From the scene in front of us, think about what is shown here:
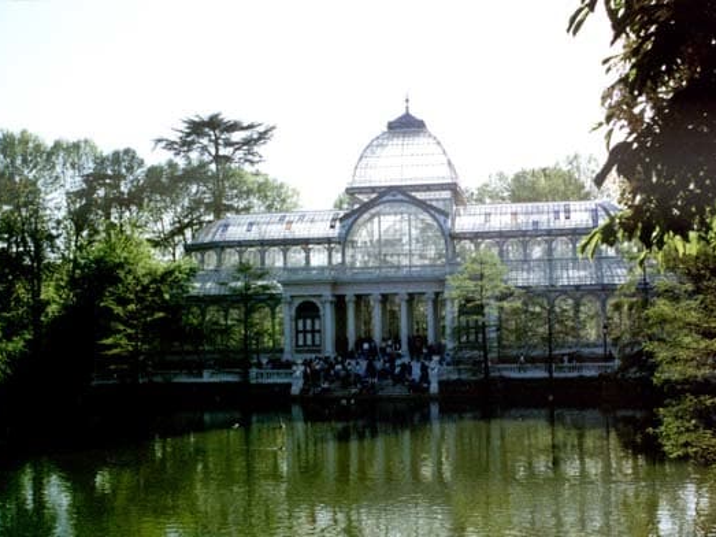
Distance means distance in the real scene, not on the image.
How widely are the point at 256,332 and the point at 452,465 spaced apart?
25.5 m

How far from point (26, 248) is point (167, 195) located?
13.3 meters

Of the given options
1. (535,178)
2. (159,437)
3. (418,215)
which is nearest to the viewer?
(159,437)

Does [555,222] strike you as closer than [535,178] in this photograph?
Yes

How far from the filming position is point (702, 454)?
15.2 m

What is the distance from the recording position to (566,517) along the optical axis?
16.6 meters

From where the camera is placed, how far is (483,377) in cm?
3935

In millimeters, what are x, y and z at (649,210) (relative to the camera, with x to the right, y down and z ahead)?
(2133, -426, 6770)

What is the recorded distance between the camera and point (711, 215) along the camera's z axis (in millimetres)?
7201

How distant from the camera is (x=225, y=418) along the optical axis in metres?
35.2

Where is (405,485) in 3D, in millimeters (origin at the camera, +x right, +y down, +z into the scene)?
(1041, 4712, 20188)

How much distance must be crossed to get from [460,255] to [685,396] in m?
33.6

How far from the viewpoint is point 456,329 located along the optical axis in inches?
1613

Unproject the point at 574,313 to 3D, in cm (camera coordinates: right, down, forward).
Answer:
(1073, 221, 4598)

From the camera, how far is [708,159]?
6.37 meters

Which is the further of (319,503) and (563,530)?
(319,503)

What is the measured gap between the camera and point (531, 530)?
1555cm

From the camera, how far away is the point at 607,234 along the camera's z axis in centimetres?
713

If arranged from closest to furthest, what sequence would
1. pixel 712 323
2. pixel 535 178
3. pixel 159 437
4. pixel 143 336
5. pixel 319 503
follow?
1. pixel 712 323
2. pixel 319 503
3. pixel 159 437
4. pixel 143 336
5. pixel 535 178

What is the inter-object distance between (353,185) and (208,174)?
11.7 metres

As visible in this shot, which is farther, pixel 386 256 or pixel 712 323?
pixel 386 256

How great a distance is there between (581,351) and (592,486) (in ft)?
82.0

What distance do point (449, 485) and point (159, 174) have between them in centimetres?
4204
